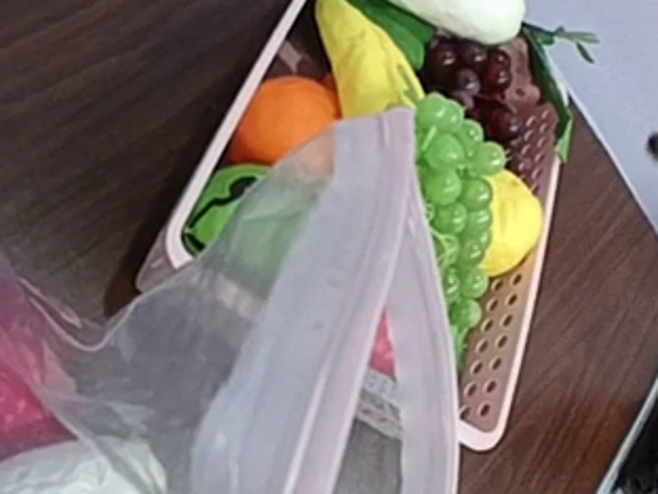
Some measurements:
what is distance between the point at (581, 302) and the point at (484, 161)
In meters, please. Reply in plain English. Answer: The point at (581, 302) and the point at (484, 161) are 0.263 m apart.
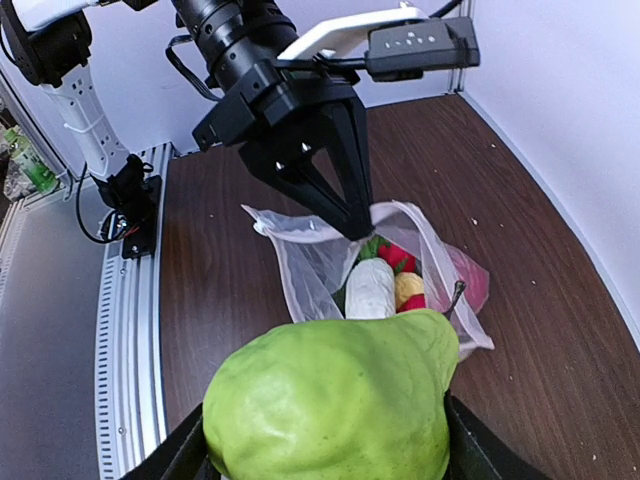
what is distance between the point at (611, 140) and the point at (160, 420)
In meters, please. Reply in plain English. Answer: The point at (611, 140) and the point at (160, 420) are 0.781 m apart.
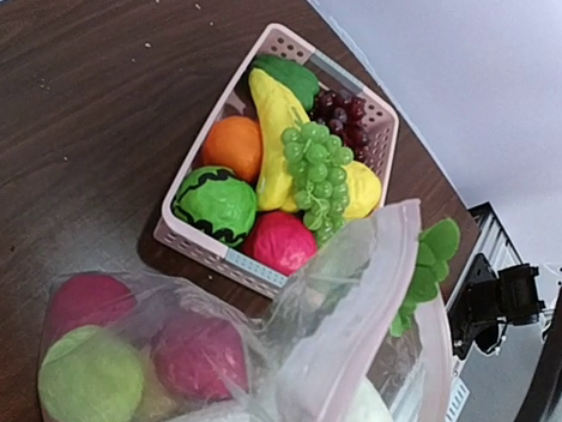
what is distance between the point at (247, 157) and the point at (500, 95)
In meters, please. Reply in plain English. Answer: The point at (247, 157) and the point at (500, 95) are 0.459 m apart.
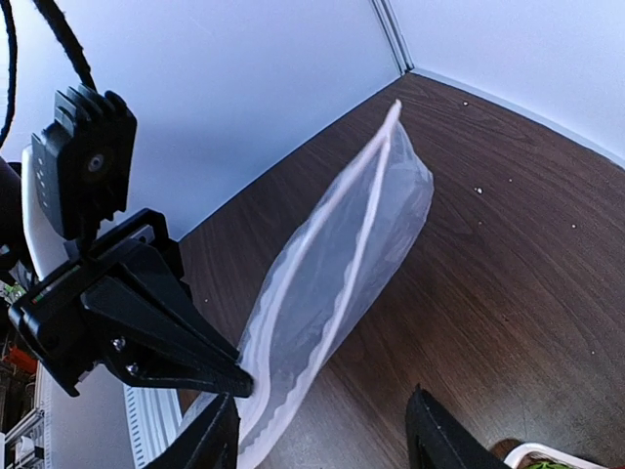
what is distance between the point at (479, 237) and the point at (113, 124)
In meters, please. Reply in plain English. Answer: The point at (479, 237) and the point at (113, 124) are 0.387 m apart.
